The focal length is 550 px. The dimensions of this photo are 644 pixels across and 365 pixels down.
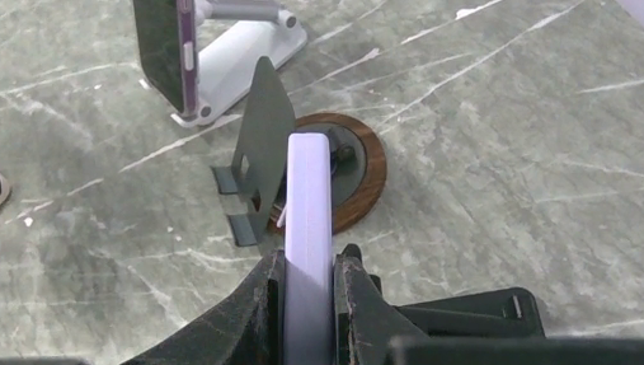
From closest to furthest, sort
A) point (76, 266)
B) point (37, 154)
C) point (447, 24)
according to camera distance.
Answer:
point (76, 266) → point (447, 24) → point (37, 154)

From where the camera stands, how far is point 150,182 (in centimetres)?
40.1

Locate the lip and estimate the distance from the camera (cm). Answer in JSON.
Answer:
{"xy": [245, 228], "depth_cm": 34.3}

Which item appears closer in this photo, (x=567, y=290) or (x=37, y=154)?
(x=567, y=290)

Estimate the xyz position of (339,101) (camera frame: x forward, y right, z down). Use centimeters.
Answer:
(39.4, 1.3, -5.8)

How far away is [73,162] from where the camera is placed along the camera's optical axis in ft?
1.422

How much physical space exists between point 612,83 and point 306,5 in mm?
241

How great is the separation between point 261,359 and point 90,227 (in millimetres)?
342

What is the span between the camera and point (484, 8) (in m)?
0.404

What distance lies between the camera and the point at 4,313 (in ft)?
1.227

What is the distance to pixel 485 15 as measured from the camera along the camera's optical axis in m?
0.400

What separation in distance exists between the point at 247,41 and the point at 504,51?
0.644 ft

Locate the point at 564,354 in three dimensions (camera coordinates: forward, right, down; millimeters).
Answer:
(34, 15, 11)

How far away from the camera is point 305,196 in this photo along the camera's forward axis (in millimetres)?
145

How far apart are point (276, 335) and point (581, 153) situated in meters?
0.270

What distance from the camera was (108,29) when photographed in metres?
0.512

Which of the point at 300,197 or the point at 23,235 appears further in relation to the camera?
the point at 23,235

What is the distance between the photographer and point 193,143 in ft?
1.348
